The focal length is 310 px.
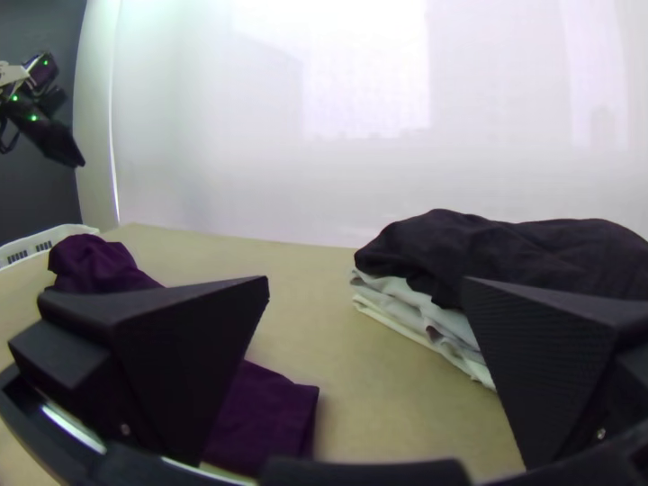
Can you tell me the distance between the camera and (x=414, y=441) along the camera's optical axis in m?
0.189

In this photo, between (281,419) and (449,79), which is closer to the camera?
(281,419)

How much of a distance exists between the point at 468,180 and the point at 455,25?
34.4cm

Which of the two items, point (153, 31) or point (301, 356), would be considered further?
point (153, 31)

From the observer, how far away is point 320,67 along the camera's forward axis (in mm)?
633

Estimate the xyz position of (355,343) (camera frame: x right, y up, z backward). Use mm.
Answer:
(32, -108, -319)

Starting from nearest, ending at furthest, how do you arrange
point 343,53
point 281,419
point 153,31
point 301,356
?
point 281,419 < point 301,356 < point 343,53 < point 153,31

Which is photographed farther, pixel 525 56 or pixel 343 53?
pixel 343 53

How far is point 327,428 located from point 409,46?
2.220ft

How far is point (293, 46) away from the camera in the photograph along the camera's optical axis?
640 mm

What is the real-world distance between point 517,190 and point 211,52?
888mm

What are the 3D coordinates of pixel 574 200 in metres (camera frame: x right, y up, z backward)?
(0.536, 0.077, -0.501)

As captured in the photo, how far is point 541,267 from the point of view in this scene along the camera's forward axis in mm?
182

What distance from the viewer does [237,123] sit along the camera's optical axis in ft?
2.506

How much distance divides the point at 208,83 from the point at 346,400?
863 millimetres

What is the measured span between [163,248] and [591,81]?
1.022 metres

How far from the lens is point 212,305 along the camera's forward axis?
7.8 centimetres

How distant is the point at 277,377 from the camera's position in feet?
0.844

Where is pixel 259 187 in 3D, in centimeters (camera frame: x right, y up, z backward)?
(-17.1, 14.1, -79.2)

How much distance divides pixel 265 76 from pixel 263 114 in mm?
99

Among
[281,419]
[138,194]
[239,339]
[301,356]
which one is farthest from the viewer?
[138,194]

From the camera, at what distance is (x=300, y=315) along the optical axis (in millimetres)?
380

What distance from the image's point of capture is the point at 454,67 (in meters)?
0.522
